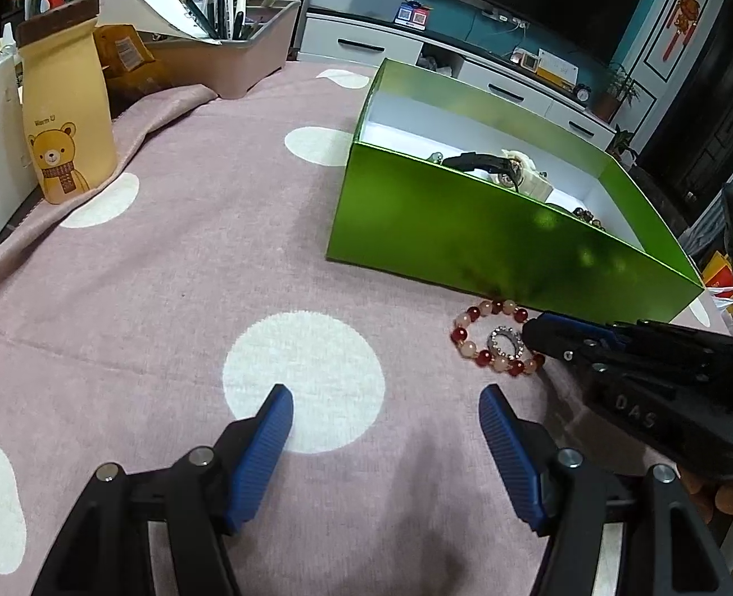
> Is the spot at pixel (488, 204) more in the foreground than the spot at pixel (472, 564)?
nope
> Compare the depth of the spot at pixel (673, 250) and the spot at pixel (591, 356); which is closer to the camera?
the spot at pixel (591, 356)
> So which is further, the spot at pixel (344, 416) or the spot at pixel (629, 80)?
the spot at pixel (629, 80)
> The spot at pixel (538, 64) is how far from the camera?
1597 millimetres
> Let me check the distance from the spot at pixel (538, 64) to the spot at pixel (472, 564).
2397 millimetres
> What is the true 3D distance from the spot at pixel (488, 204) to the spot at pixel (673, 250)?
210 millimetres
